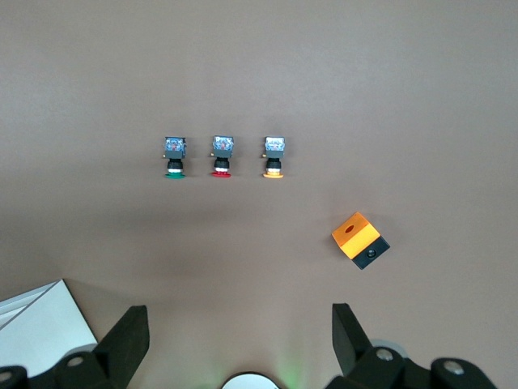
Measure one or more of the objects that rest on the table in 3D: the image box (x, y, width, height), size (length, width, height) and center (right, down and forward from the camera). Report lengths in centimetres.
1. orange and black block: [332, 212, 58, 57]; [7.3, 7.2, 7.6]; [19.4, 8.5, 61.4] cm
2. orange and black block: [263, 136, 22, 43]; [7.7, 3.7, 2.7]; [2.8, -7.2, 60.0] cm

